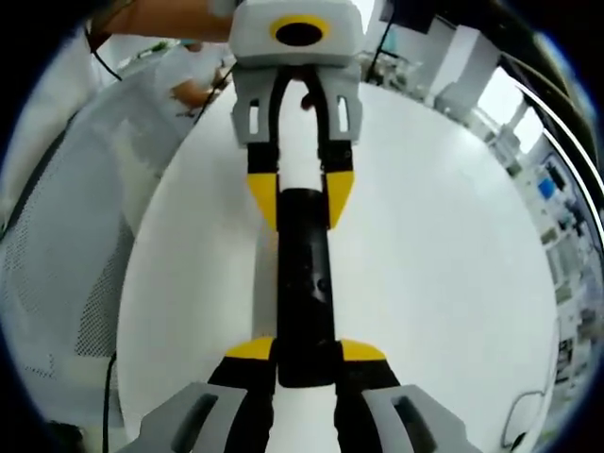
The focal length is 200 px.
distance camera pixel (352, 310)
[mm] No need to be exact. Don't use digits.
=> one hundred eighty-three millimetres
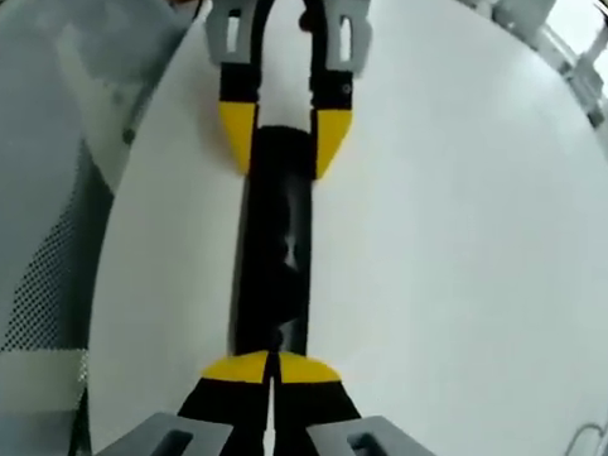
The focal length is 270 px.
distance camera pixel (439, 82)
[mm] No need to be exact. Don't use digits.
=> two hundred fifty-four millimetres
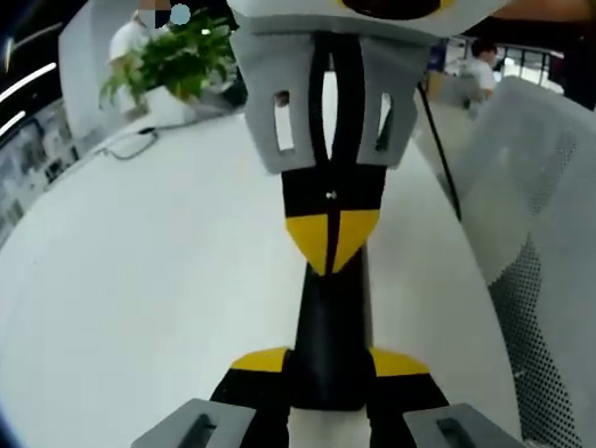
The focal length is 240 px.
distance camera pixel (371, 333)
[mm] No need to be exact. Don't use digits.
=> one hundred thirty-nine millimetres
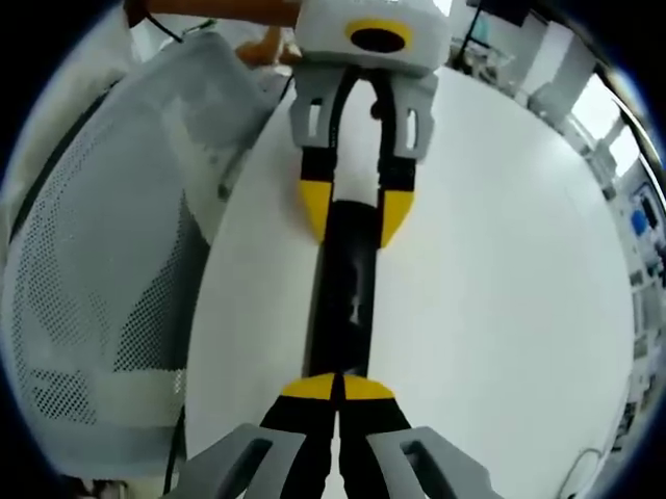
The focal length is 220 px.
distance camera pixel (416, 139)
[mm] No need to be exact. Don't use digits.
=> one hundred twenty-two millimetres
